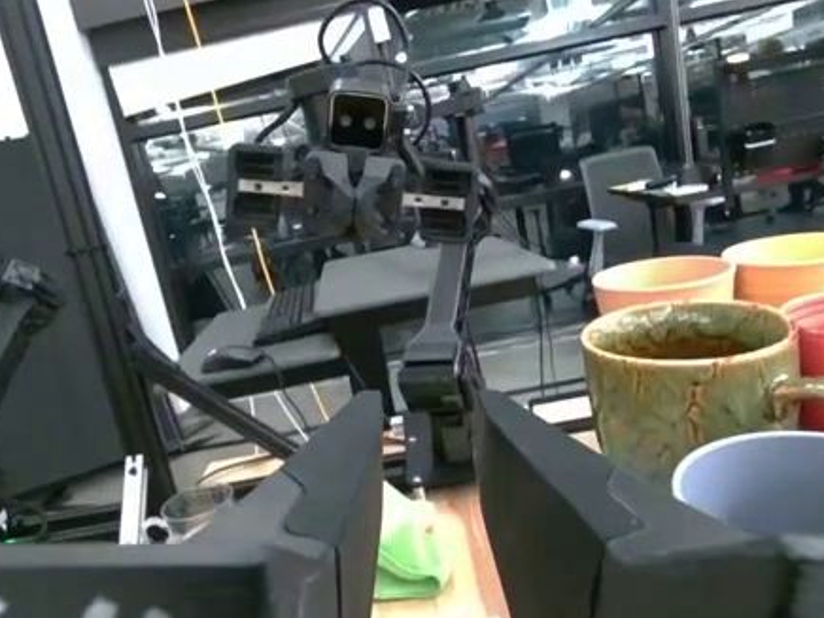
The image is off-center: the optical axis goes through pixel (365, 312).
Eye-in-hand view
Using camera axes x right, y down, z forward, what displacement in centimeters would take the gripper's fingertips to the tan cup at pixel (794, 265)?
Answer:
(24.6, -4.6, 26.5)
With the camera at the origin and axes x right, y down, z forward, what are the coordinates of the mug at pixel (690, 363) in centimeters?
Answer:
(14.4, 2.5, 28.0)
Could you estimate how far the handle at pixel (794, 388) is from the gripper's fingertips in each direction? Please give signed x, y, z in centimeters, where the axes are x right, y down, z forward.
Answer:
(17.6, 1.7, 16.2)
